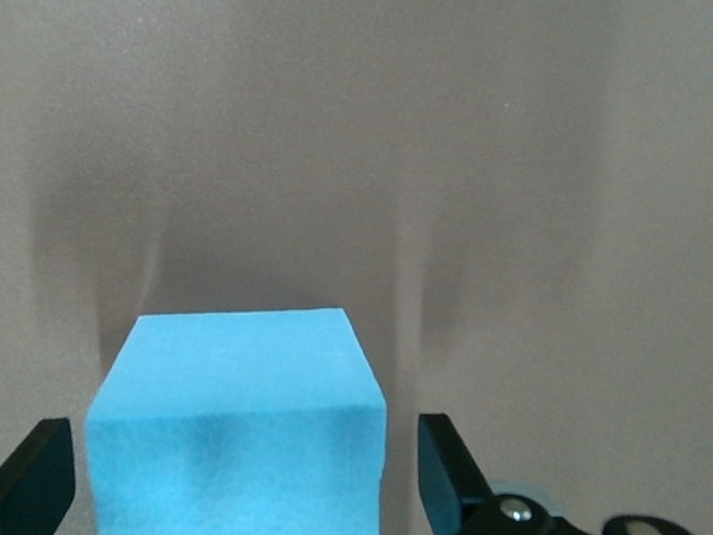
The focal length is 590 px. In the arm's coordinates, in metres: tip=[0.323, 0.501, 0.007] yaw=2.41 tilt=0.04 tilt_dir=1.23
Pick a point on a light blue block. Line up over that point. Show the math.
Light blue block: at (236, 425)
Spot straight below the gripper: (246, 425)
Offset right in the picture ≈ 0.001 m
Offset up in the picture ≈ 0.025 m
Picture right, in the arm's axes = (cos(yaw), sin(yaw)) = (cos(2.41), sin(2.41)) = (-0.744, 0.668)
Picture up, in the arm's axes = (-sin(yaw), cos(yaw)) = (-0.668, -0.744)
Move = offset right × picture right + offset up × picture up = 0.001 × (-0.744, 0.668) + 0.025 × (-0.668, -0.744) = (-0.017, -0.018) m
Target = tip + move = (0.323, 0.501) + (-0.017, -0.018) = (0.306, 0.483) m
Length of the move = √((-0.017)² + (-0.018)²) = 0.025 m
Lined up before moving (within 0.02 m)? 0.025 ≥ 0.02, so no
